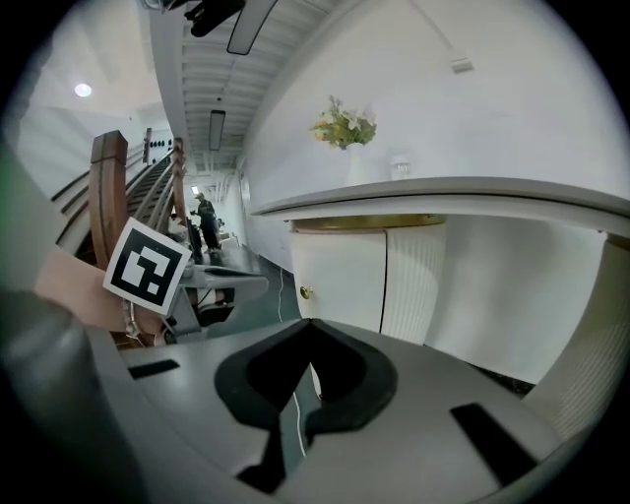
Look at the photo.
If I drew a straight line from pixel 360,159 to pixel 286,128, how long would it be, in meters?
1.257 meters

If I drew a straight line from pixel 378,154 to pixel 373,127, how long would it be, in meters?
0.276 meters

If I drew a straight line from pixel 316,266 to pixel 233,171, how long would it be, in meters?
4.416 meters

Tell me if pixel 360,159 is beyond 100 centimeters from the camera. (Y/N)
N

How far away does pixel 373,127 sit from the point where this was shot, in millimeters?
380 millimeters

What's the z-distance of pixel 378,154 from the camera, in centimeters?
61.6 centimeters

